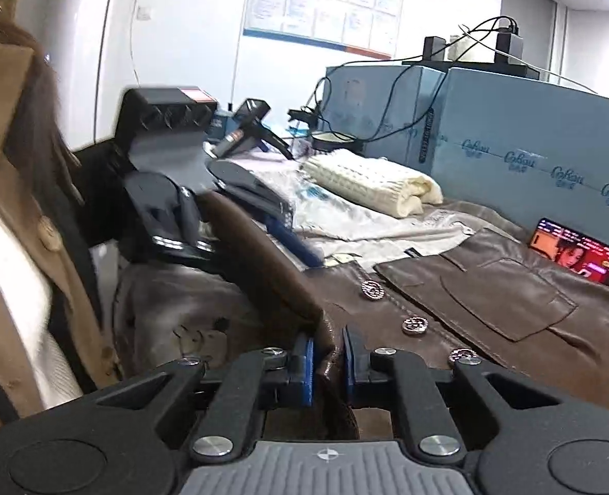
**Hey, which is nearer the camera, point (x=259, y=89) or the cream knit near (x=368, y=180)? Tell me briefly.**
The cream knit near (x=368, y=180), it seems.

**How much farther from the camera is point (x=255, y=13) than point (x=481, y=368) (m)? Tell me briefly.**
Estimated 2.00 m.

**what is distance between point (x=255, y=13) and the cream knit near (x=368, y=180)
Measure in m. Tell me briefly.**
Best guess: 2.05 m.

